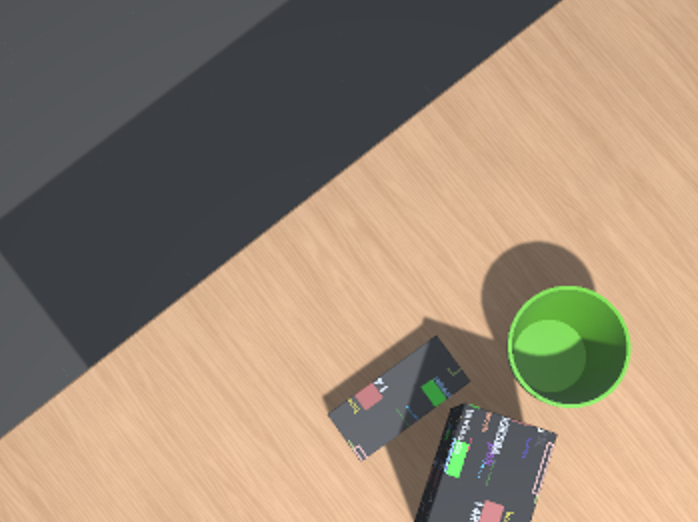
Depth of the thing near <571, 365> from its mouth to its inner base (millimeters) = 89 millimeters
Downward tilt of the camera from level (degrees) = 80 degrees
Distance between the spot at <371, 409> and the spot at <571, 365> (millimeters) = 174 millimeters
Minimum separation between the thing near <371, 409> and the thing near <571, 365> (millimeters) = 34 millimeters
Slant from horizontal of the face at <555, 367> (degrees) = 0 degrees
